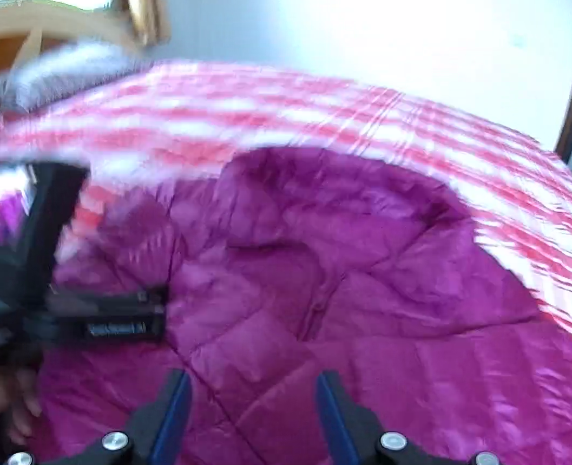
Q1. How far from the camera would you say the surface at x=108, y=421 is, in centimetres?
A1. approximately 12.8 centimetres

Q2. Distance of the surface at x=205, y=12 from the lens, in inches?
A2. approximately 72.3 inches

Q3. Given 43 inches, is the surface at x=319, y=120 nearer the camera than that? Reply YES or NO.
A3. YES

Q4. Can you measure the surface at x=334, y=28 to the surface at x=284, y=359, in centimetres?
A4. approximately 204.3 centimetres

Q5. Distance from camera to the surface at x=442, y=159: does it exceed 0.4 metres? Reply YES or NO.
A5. YES

